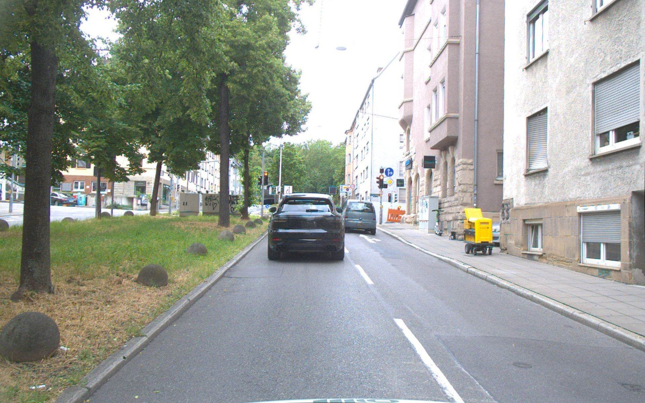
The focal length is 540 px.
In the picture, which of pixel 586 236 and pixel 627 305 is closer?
pixel 627 305

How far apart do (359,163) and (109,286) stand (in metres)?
63.3

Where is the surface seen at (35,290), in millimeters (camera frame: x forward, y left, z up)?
(6602, 3558, -1070)

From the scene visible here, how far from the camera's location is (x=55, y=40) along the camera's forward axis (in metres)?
6.62

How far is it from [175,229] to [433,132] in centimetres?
1424

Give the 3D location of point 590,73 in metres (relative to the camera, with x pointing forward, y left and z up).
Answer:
(13.04, -6.32, 2.87)

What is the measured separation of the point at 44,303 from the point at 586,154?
467 inches

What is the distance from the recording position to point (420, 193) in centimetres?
3245

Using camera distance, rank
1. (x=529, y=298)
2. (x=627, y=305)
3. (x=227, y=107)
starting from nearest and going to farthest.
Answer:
(x=627, y=305), (x=529, y=298), (x=227, y=107)

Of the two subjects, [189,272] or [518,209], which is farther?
[518,209]

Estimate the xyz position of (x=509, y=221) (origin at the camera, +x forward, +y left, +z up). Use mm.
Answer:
(17745, -5931, -731)

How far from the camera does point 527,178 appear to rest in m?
16.6

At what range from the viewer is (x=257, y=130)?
27.7 meters

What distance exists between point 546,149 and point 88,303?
42.7 ft

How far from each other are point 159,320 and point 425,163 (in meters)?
23.3

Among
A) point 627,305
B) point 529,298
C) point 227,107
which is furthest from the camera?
point 227,107

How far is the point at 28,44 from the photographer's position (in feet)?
22.8

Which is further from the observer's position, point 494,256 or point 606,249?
point 494,256

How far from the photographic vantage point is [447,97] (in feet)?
80.3

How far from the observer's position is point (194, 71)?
10.2 metres

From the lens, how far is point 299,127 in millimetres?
28873

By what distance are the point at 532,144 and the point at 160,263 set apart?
457 inches

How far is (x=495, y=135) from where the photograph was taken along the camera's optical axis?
23.7m
